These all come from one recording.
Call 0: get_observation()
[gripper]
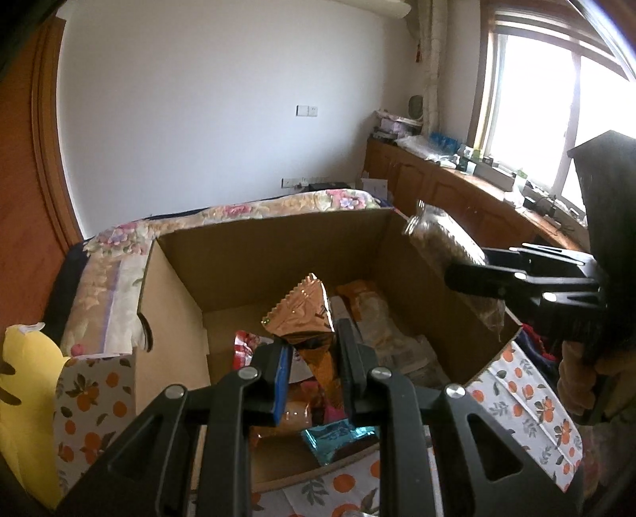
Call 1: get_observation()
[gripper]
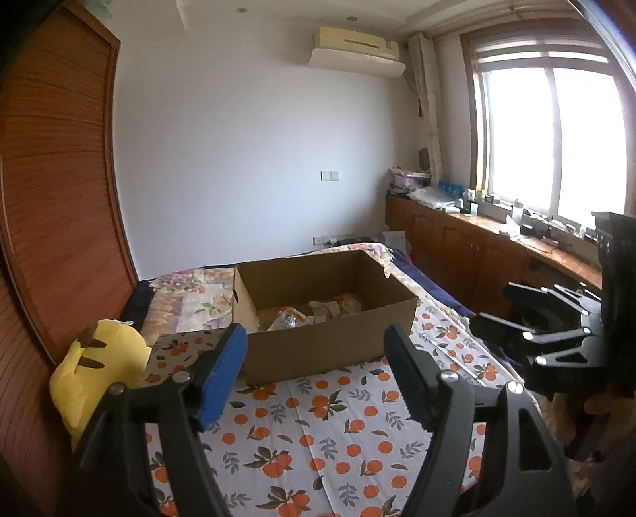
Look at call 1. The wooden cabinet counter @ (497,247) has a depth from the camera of 118 centimeters.
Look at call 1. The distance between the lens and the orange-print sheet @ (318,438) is 28 centimeters.
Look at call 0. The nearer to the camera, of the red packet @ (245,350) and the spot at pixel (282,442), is the spot at pixel (282,442).
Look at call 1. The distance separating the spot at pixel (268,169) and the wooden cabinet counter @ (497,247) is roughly 181 centimeters.
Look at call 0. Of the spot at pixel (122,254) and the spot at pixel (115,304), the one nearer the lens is the spot at pixel (115,304).
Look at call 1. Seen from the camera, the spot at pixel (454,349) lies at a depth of 42 centimeters.
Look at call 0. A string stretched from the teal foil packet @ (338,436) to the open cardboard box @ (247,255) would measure 21 centimeters.
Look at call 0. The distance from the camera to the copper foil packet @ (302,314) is 10 centimeters.
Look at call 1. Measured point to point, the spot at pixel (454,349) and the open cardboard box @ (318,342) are 29 centimeters apart.
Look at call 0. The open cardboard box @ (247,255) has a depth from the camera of 27 centimeters.
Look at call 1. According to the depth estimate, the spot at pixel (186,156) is 165 centimeters from the camera.
